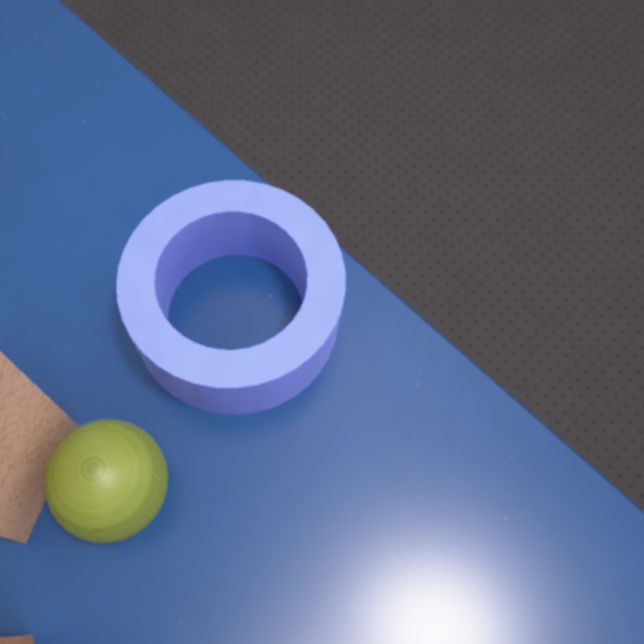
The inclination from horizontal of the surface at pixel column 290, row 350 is 0°.
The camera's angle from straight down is 22°.
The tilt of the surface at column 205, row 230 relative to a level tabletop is 90°.
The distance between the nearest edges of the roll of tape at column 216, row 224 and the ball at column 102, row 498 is 2.7 centimeters.
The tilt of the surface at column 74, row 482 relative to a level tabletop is 21°.
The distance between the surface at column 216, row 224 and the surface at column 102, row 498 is 15.2 centimeters.
